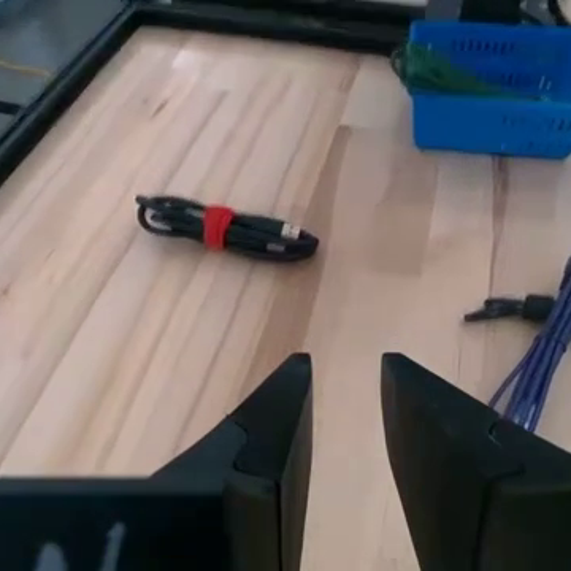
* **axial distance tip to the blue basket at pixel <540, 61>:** 0.39 m
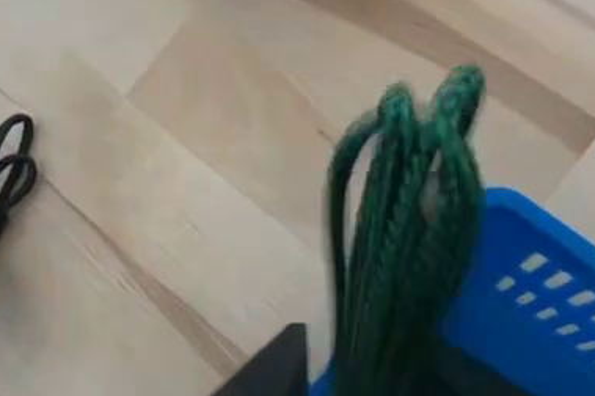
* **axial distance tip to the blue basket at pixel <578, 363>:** 0.03 m
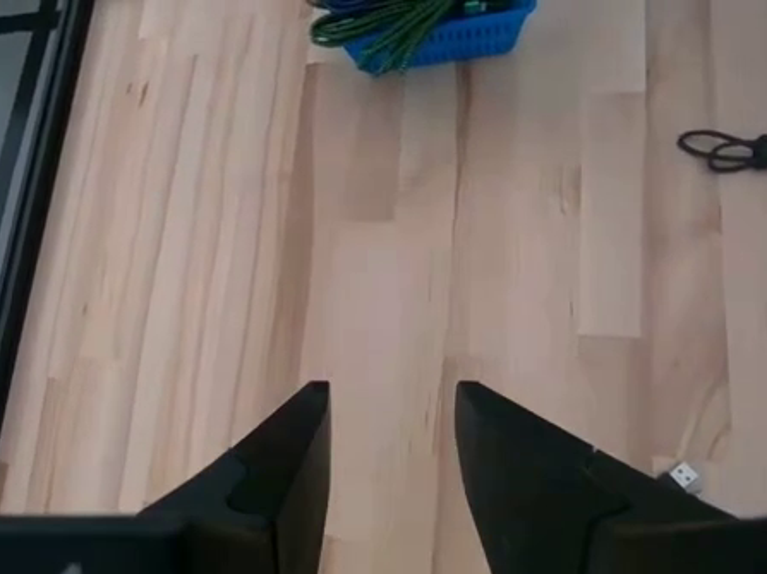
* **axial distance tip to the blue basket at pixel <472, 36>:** 0.37 m
